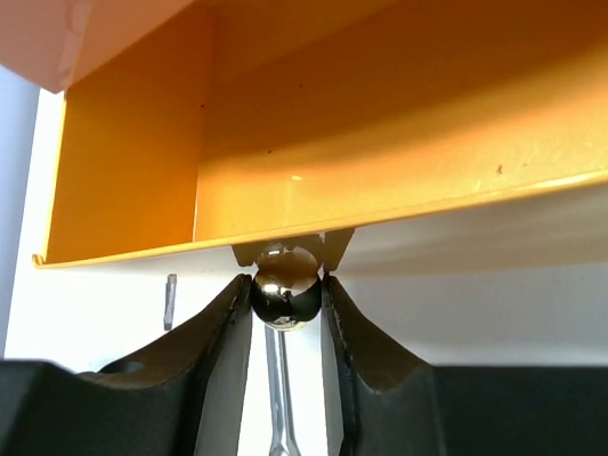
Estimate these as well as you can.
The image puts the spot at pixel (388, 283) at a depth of 27.1 cm.
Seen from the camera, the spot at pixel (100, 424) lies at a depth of 4.4 cm.
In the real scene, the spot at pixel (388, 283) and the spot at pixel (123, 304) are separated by 33.2 cm, point to point.
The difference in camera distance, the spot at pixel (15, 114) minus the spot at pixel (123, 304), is 32.1 cm.
